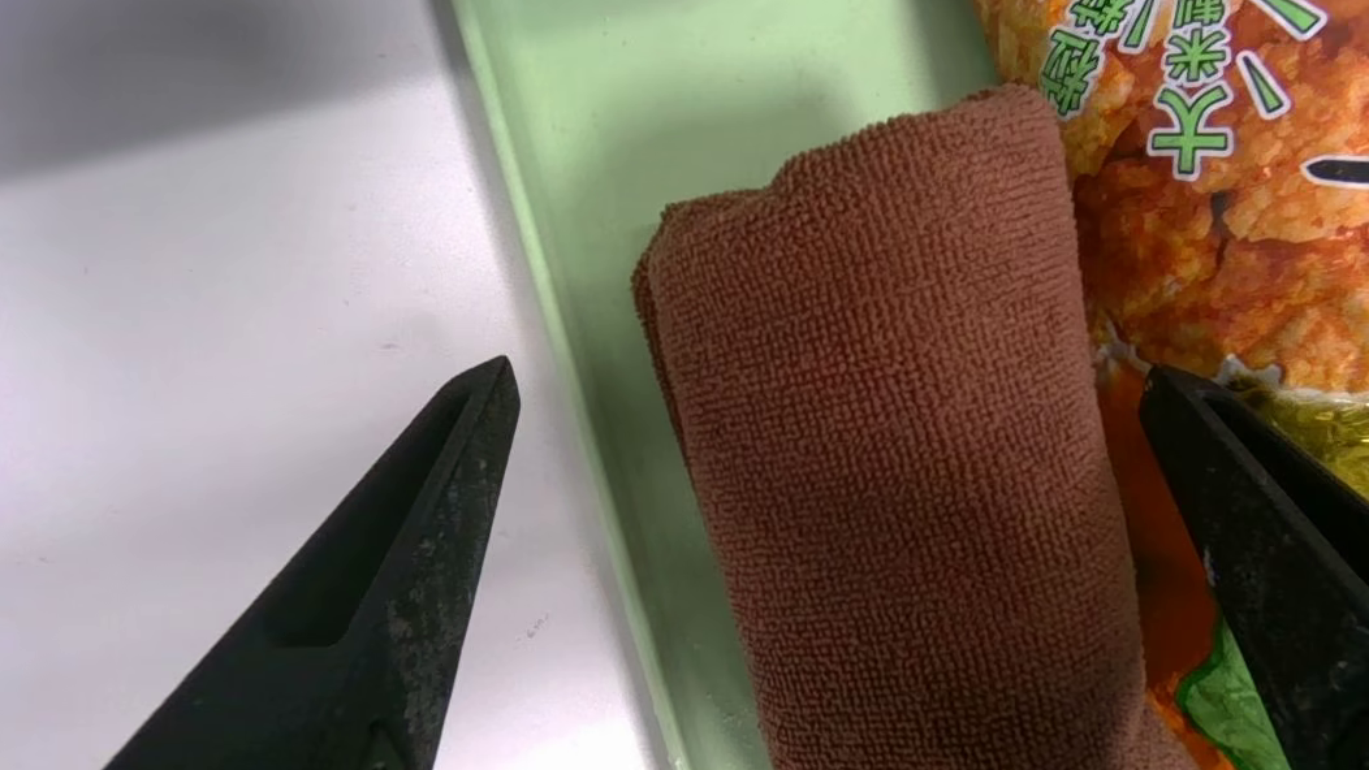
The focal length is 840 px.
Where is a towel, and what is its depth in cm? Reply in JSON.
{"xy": [860, 295], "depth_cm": 10.2}
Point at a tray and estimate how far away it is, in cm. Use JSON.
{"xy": [676, 61], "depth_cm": 15.6}
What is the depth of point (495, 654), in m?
0.166
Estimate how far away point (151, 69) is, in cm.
15.1
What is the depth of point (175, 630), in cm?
16.2
